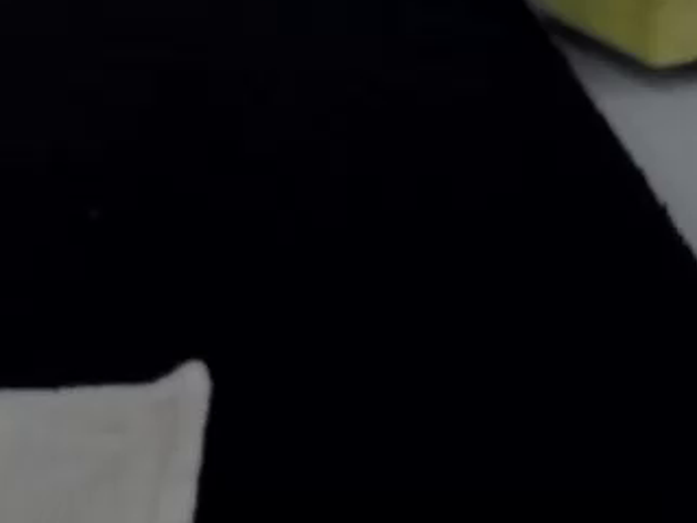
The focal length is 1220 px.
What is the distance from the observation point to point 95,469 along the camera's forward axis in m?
0.393

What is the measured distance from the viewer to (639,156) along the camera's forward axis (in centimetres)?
59.2

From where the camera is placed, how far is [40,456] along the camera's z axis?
39.9 centimetres

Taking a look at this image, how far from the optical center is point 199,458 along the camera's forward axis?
1.292 ft

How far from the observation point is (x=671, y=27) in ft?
2.120

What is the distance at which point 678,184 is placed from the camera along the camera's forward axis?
567 mm

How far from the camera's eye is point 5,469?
39.3cm

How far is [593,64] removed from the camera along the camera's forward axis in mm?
690

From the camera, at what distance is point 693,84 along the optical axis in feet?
2.175
